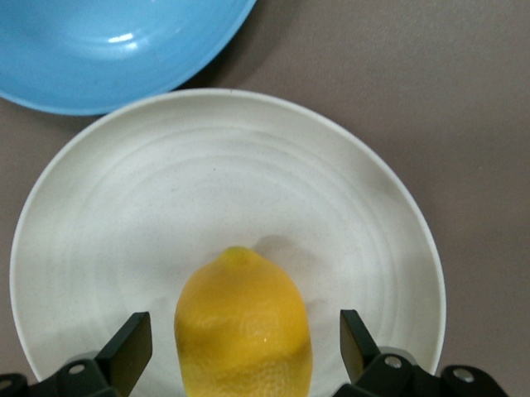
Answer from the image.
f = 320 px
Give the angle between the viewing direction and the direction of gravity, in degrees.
12

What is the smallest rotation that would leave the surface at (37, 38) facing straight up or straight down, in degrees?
24

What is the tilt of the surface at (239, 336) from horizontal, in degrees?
28

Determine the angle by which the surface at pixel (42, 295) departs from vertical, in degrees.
37

